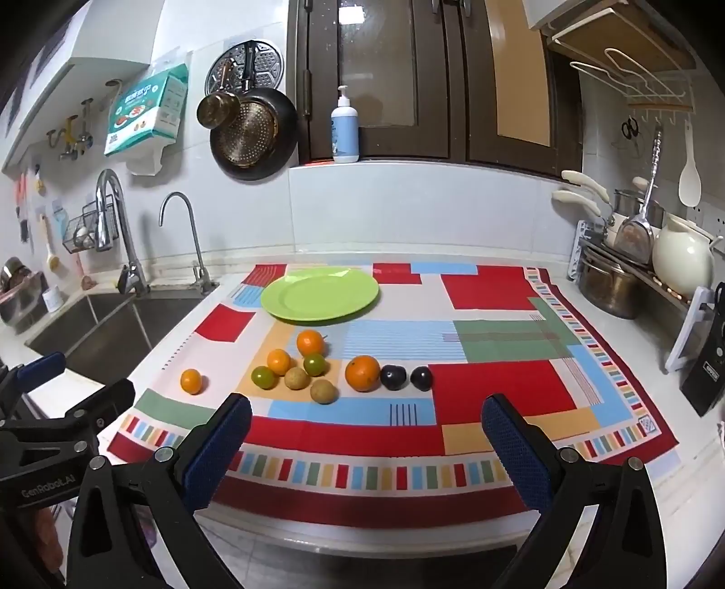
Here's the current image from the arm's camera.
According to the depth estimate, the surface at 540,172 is 55.0 cm from the camera.
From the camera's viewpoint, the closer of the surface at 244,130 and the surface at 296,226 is the surface at 244,130.
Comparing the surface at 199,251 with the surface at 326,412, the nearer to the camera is the surface at 326,412.
